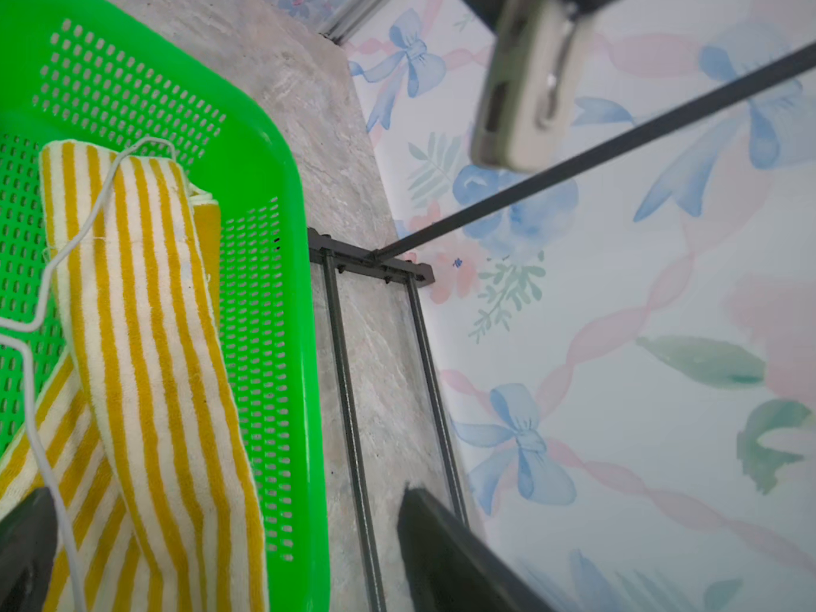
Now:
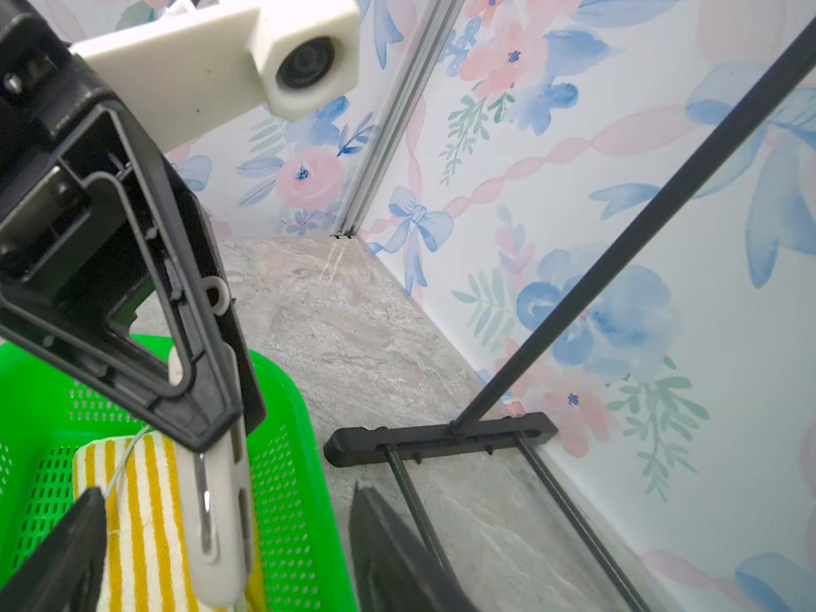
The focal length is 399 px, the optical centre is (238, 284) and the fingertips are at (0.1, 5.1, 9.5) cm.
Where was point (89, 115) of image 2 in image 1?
out of view
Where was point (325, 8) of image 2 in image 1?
out of view
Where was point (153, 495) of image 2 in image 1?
[144, 217]
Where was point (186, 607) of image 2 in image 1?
[174, 319]
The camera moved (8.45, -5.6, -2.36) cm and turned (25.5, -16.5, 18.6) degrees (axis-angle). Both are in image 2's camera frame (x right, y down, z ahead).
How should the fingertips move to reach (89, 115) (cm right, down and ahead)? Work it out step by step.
Same point in image 1: out of view, so can't triangulate
Estimated depth ≈ 9.9 cm
Right of the camera ≈ -3.7 cm
Down from the camera ≈ -3.9 cm
From the fingertips = (right, down, depth) − fingertips = (-3.7, -3.9, 9.9) − (0.1, 5.1, 9.5) = (-3.8, -9.0, 0.4) cm
If I closed now, would that point be between the fingertips? no
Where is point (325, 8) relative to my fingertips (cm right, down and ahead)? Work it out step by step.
Same point in image 1: out of view, so can't triangulate
Estimated depth ≈ 11.4 cm
Right of the camera ≈ 2.5 cm
Down from the camera ≈ -7.4 cm
From the fingertips = (right, down, depth) − fingertips = (2.5, -7.4, 11.4) − (0.1, 5.1, 9.5) = (2.4, -12.5, 1.9) cm
If I closed now, would that point be between the fingertips? no
